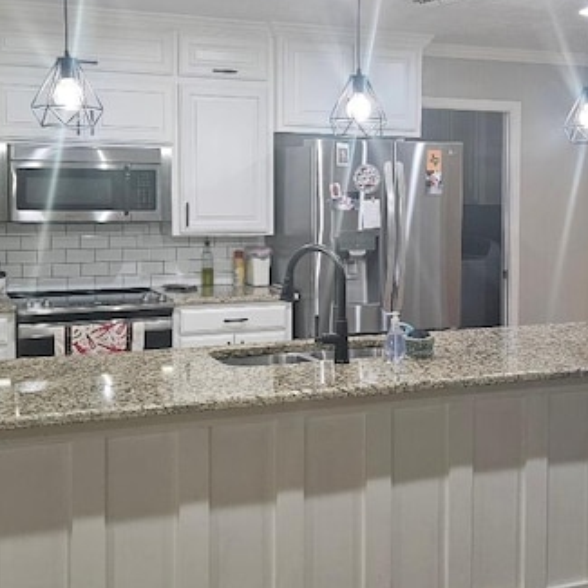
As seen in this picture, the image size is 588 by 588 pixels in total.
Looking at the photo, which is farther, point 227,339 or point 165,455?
point 227,339

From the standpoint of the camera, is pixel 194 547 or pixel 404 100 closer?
pixel 194 547

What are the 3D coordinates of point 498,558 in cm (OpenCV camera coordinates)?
(67, 86, 331)

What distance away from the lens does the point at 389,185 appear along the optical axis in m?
5.76

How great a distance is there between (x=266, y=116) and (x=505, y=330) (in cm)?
230

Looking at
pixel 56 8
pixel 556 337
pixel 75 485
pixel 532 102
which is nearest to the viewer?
pixel 75 485

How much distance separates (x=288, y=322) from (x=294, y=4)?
1699 mm

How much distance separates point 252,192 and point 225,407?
10.1ft

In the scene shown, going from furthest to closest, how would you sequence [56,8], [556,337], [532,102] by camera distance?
[532,102] → [56,8] → [556,337]

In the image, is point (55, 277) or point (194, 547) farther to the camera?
point (55, 277)

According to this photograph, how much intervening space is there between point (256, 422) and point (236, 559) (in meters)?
0.40

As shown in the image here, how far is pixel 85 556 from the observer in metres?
2.84

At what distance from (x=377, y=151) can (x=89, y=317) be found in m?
1.81

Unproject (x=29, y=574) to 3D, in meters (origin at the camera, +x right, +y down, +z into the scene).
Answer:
(-0.69, 0.73, 2.81)

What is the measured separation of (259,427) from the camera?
2986 millimetres

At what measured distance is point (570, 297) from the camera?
23.2 feet

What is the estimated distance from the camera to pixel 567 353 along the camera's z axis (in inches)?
136

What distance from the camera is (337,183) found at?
18.8 feet

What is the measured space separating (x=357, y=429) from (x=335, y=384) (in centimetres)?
20

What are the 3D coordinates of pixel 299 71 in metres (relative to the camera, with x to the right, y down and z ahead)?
(0.03, -1.26, 5.80)

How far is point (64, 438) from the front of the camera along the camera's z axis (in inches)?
110

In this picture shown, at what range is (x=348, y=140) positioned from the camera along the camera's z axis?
5.74 meters

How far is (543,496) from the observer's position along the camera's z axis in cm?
334
